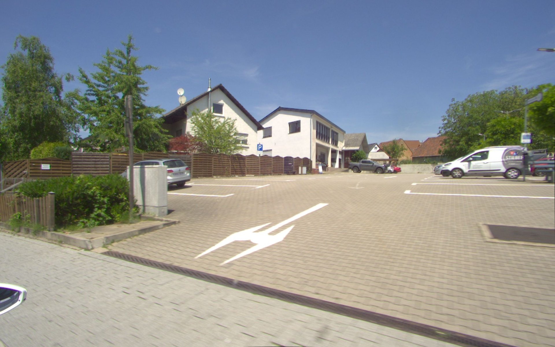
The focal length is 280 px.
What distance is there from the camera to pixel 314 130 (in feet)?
115

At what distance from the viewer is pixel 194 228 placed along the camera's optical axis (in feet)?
21.4

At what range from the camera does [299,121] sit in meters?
36.1

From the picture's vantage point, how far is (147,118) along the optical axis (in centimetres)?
2503

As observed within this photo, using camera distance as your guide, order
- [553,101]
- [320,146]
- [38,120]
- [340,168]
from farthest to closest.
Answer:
[340,168], [320,146], [38,120], [553,101]

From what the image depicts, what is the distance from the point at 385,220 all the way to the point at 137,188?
6824 millimetres

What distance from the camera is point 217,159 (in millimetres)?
22116

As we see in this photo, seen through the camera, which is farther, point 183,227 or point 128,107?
point 128,107

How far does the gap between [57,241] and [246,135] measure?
25791mm

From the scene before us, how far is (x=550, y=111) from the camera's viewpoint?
1086 cm

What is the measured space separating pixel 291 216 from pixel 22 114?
20998 millimetres

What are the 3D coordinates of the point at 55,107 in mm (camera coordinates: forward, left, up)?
(19927, 15616, 4799)

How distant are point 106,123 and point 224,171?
9646 mm

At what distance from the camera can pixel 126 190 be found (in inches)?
311

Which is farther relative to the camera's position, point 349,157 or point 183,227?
point 349,157

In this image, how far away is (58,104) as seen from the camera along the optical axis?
21.0m

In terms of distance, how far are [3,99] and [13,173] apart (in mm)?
9879

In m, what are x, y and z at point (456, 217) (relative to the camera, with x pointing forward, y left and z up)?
(6.32, -3.98, -0.83)

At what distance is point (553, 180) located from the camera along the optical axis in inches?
429

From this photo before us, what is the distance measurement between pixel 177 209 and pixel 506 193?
9981 millimetres

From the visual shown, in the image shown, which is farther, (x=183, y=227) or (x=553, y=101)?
(x=553, y=101)

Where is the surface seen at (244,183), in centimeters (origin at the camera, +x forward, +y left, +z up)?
(1464, 169, -22)

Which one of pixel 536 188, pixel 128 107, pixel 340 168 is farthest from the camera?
pixel 340 168
